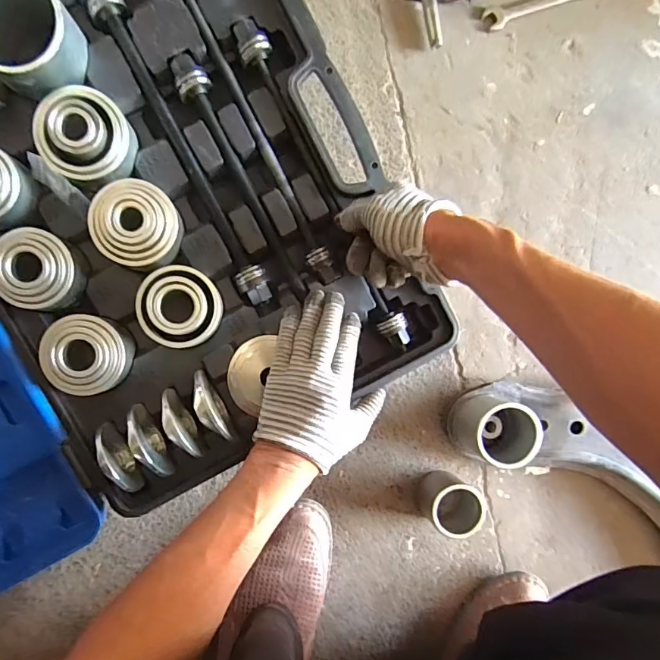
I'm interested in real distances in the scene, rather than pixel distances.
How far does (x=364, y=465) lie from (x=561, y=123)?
453 mm

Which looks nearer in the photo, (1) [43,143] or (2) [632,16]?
(1) [43,143]

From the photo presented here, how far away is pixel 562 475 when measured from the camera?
0.543 meters

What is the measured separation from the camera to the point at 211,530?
35.7 cm

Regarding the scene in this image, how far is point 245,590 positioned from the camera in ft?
1.460

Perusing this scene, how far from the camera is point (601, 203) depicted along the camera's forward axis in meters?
0.560

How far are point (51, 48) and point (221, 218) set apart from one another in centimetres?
18.9

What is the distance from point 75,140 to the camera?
0.403 meters

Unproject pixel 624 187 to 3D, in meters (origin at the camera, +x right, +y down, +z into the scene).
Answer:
(0.343, -0.164, 0.563)

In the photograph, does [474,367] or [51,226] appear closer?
[51,226]

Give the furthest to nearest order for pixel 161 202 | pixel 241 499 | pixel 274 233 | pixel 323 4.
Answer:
pixel 323 4 → pixel 274 233 → pixel 161 202 → pixel 241 499

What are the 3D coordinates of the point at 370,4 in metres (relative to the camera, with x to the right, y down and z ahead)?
(0.042, -0.352, 0.527)

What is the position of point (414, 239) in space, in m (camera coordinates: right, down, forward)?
(0.067, -0.071, 0.374)

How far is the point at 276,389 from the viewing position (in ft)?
1.403

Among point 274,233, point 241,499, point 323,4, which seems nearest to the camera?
point 241,499

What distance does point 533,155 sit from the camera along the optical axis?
55.0 cm

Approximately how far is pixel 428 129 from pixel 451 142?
3.0 cm

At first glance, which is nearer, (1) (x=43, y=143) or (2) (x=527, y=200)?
(1) (x=43, y=143)

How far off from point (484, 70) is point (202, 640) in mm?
625

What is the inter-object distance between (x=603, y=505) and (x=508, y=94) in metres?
0.495

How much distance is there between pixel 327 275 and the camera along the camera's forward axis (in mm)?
470

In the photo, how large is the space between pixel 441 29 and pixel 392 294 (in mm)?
298

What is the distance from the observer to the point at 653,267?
0.563m
